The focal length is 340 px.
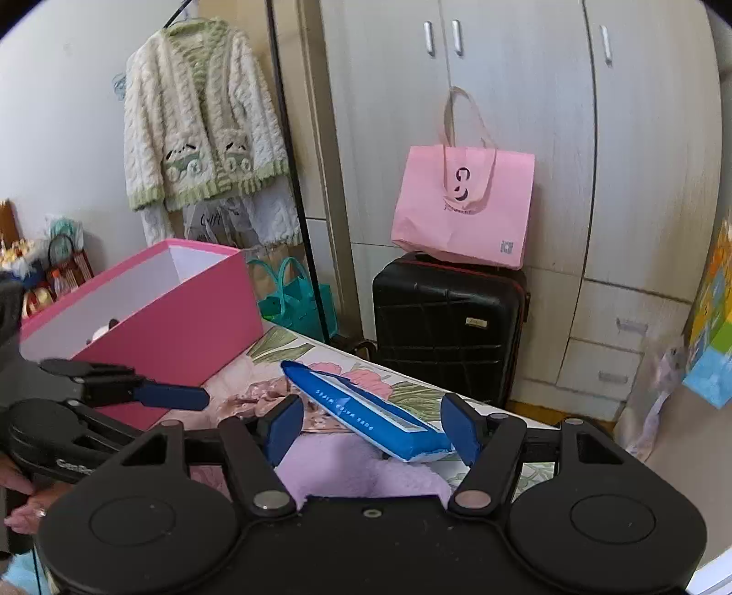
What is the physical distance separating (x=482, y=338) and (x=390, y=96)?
0.651 m

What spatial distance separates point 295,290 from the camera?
1202 mm

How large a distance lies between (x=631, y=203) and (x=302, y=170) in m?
1.053

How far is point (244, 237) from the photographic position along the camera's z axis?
151.0cm

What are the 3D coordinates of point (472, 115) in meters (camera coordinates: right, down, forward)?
(0.241, -0.496, 0.672)

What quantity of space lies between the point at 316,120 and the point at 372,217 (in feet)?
1.390

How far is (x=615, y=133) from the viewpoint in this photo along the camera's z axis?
51.7cm

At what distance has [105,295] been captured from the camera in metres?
0.364

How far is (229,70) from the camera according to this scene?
81.5 centimetres

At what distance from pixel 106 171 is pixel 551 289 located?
1.766 m

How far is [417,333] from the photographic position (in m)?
0.809

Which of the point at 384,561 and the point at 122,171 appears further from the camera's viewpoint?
the point at 122,171

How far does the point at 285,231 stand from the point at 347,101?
0.577m

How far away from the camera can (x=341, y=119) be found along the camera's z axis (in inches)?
33.22

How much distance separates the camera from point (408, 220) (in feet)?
2.533

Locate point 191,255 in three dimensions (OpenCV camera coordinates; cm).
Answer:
(-24.1, -9.4, 40.7)

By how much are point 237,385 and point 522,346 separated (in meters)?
0.850

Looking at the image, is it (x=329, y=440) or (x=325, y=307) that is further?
(x=325, y=307)

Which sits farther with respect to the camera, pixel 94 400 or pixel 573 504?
pixel 94 400

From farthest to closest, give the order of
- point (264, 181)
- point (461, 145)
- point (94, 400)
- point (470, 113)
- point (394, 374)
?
point (264, 181), point (461, 145), point (470, 113), point (394, 374), point (94, 400)

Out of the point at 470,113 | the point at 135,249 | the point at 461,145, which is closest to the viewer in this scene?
the point at 470,113

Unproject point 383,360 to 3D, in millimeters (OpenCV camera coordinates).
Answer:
(33, 95, 921)

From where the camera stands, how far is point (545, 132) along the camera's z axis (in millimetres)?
610
